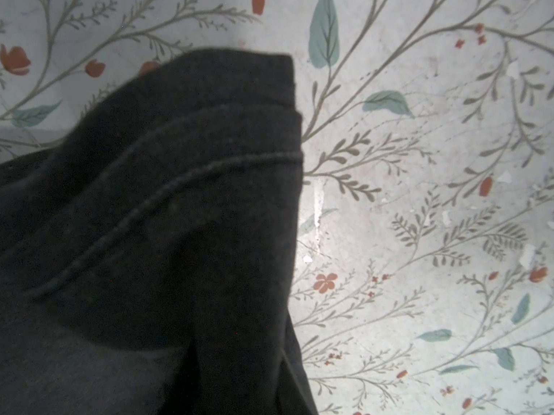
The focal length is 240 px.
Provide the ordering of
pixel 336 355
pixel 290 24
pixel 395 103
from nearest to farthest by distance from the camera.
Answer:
pixel 290 24 < pixel 395 103 < pixel 336 355

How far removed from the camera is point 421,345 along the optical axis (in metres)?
0.19

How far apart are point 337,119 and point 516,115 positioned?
0.10m

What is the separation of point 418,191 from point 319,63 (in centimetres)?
8.7

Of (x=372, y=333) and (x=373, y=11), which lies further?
(x=372, y=333)

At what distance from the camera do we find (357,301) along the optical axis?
0.16 meters

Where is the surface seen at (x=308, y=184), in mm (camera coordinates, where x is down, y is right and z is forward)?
(-11, 15, 133)

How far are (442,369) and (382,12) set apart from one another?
0.22 m

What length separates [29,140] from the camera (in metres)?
0.09

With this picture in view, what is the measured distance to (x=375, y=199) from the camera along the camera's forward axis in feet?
0.48

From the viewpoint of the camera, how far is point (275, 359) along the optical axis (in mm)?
66

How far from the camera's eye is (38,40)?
0.278ft

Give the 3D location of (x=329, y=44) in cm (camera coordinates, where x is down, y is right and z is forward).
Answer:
(-7.0, 2.3, 11.5)

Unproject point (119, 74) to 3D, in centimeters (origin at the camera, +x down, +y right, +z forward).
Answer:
(-5.4, -6.9, 9.6)

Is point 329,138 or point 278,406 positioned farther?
point 329,138

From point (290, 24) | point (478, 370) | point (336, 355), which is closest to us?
point (290, 24)

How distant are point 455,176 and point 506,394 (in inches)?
7.42

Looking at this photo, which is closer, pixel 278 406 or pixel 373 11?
pixel 278 406

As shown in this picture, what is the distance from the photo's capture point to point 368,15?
11.6 centimetres

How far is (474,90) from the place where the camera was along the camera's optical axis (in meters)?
0.14

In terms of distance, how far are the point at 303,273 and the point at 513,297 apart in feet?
0.49

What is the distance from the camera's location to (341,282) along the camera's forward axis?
15.7 centimetres

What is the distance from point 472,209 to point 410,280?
0.05 m
